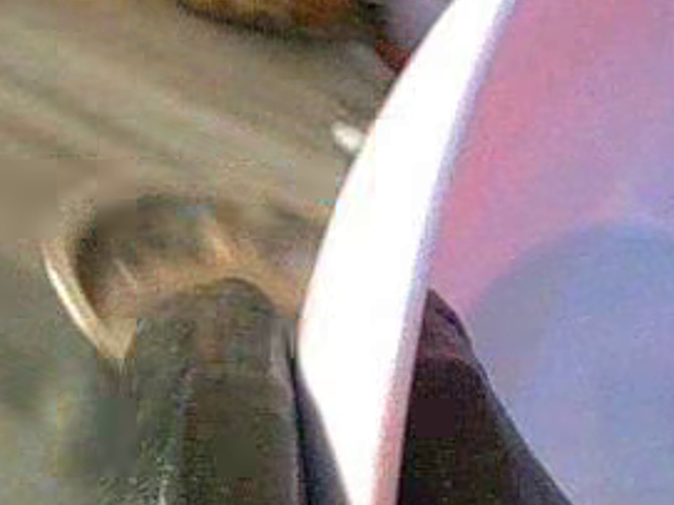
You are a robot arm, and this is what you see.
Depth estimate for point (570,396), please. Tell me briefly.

That's 0.136 meters.

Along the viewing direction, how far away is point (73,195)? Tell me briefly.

Roughly 0.346 meters.

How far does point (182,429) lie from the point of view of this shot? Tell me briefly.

About 0.065 meters from the camera.

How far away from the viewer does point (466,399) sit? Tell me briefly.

0.069 meters or so.

